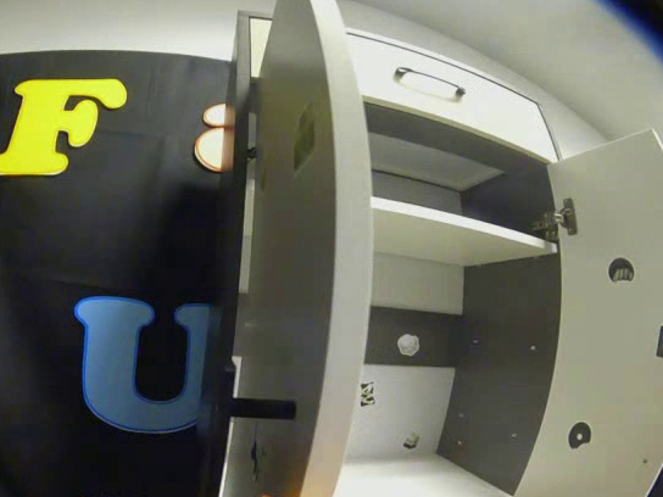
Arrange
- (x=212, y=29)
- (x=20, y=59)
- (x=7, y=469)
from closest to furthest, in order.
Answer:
1. (x=7, y=469)
2. (x=20, y=59)
3. (x=212, y=29)

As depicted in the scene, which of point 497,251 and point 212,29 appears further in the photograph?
point 212,29

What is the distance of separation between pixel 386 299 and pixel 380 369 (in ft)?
0.479

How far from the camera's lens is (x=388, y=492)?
1.688 ft

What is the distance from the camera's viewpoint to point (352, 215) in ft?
0.485

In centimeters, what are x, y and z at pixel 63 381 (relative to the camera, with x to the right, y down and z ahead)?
(-50.1, 28.2, 58.4)

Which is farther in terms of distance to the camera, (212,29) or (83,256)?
(212,29)

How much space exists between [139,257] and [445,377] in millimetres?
671

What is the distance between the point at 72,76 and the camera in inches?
27.70

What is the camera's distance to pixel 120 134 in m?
0.722

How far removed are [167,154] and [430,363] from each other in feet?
2.334

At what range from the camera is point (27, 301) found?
1.899 feet

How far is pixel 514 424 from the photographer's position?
0.549m

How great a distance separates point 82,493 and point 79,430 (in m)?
0.176

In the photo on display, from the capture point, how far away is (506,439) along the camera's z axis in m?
0.555

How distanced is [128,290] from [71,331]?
14.8 cm

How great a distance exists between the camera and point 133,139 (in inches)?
28.79

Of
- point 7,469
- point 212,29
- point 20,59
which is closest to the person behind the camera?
point 7,469

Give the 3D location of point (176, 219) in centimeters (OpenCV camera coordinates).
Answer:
(-29.9, -7.0, 73.5)

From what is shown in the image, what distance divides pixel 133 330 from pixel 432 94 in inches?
27.58

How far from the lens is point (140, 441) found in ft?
2.062

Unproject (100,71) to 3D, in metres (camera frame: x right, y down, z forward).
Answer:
(-0.472, -0.510, 0.732)

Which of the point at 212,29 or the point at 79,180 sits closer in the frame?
the point at 79,180
